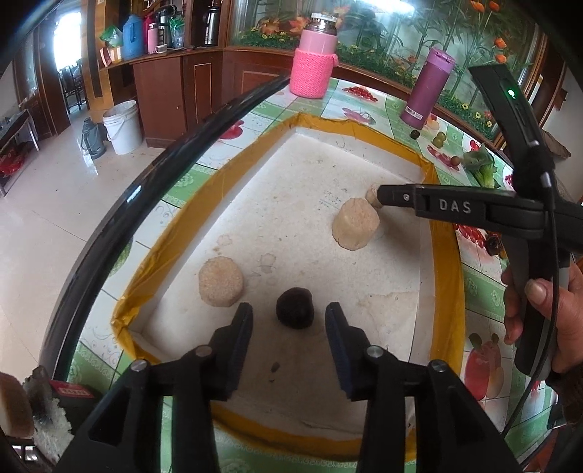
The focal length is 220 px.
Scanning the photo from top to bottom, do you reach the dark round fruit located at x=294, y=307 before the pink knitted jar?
no
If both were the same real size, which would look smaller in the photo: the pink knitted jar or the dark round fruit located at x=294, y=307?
the pink knitted jar
